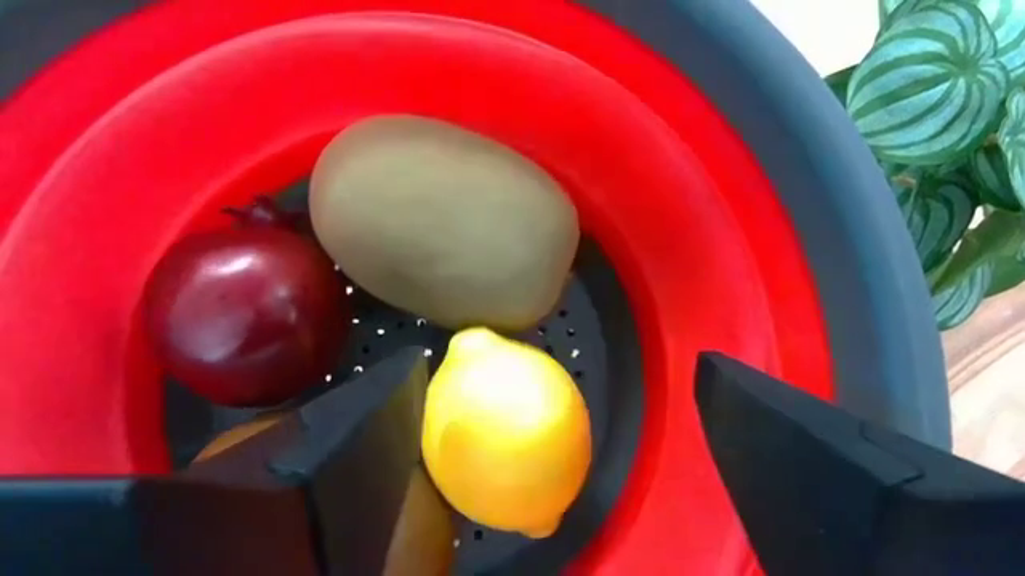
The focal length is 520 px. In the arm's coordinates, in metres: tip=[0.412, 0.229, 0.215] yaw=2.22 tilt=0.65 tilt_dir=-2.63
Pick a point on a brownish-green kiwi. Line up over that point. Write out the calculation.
Brownish-green kiwi: at (444, 220)
Spot straight below the gripper: (555, 388)
Gap right in the image ~ -0.026 m
Gap up in the image ~ 0.036 m
Image right, in the arm's axes = (cos(yaw), sin(yaw)) = (cos(2.22), sin(2.22)) = (-0.605, 0.797)
Image up, in the arm's axes = (-sin(yaw), cos(yaw)) = (-0.797, -0.605)
Move = gap right * image right + gap up * image up = -0.026 * (-0.605, 0.797) + 0.036 * (-0.797, -0.605) = (-0.013, -0.043) m
New position = tip + move = (0.412, 0.229) + (-0.013, -0.043) = (0.399, 0.186) m
Length of the move = sqrt((-0.013)**2 + (-0.043)**2) = 0.045 m
Lined up before moving (within 0.02 m)? 0.045 >= 0.02, so no
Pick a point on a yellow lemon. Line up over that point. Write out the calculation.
Yellow lemon: at (505, 431)
Spot straight below the gripper: (555, 388)
Gap right in the image ~ -0.012 m
Gap up in the image ~ -0.010 m
Image right, in the arm's axes = (cos(yaw), sin(yaw)) = (cos(2.22), sin(2.22)) = (-0.605, 0.797)
Image up, in the arm's axes = (-sin(yaw), cos(yaw)) = (-0.797, -0.605)
Move = gap right * image right + gap up * image up = -0.012 * (-0.605, 0.797) + (-0.010) * (-0.797, -0.605) = (0.015, -0.004) m
New position = tip + move = (0.412, 0.229) + (0.015, -0.004) = (0.427, 0.225) m
Length of the move = sqrt(0.015**2 + (-0.004)**2) = 0.016 m
Lined up before moving (within 0.02 m)? 0.016 < 0.02, so yes
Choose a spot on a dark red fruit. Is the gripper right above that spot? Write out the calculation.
Dark red fruit: at (241, 312)
Spot straight below the gripper: (555, 388)
Gap right in the image ~ -0.072 m
Gap up in the image ~ 0.016 m
Image right, in the arm's axes = (cos(yaw), sin(yaw)) = (cos(2.22), sin(2.22)) = (-0.605, 0.797)
Image up, in the arm's axes = (-sin(yaw), cos(yaw)) = (-0.797, -0.605)
Move = gap right * image right + gap up * image up = -0.072 * (-0.605, 0.797) + 0.016 * (-0.797, -0.605) = (0.031, -0.067) m
New position = tip + move = (0.412, 0.229) + (0.031, -0.067) = (0.443, 0.162) m
Length of the move = sqrt(0.031**2 + (-0.067)**2) = 0.074 m
Lined up (within 0.02 m)? 0.074 >= 0.02, so no
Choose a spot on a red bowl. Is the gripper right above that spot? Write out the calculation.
Red bowl: at (673, 240)
Spot straight below the gripper: (555, 388)
Gap right in the image ~ 0.030 m
Gap up in the image ~ 0.036 m
Image right, in the arm's axes = (cos(yaw), sin(yaw)) = (cos(2.22), sin(2.22)) = (-0.605, 0.797)
Image up, in the arm's axes = (-sin(yaw), cos(yaw)) = (-0.797, -0.605)
Move = gap right * image right + gap up * image up = 0.030 * (-0.605, 0.797) + 0.036 * (-0.797, -0.605) = (-0.047, 0.002) m
New position = tip + move = (0.412, 0.229) + (-0.047, 0.002) = (0.365, 0.231) m
Length of the move = sqrt((-0.047)**2 + 0.002**2) = 0.047 m
Lined up (within 0.02 m)? 0.047 >= 0.02, so no
